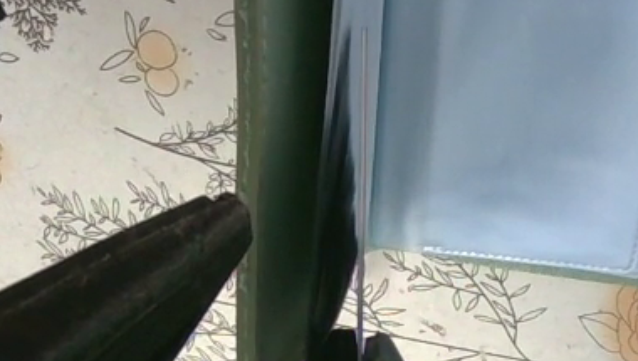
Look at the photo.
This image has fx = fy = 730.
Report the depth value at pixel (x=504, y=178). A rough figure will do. Around 0.18 meters
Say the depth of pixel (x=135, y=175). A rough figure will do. Around 0.20 meters
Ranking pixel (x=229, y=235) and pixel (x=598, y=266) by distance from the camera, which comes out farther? Pixel (x=598, y=266)
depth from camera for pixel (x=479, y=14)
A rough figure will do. Around 0.16 meters
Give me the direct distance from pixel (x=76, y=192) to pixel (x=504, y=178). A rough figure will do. Around 0.12 meters
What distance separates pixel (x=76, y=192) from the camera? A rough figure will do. Around 0.21 meters
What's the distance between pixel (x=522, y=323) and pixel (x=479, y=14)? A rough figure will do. Around 0.08 meters
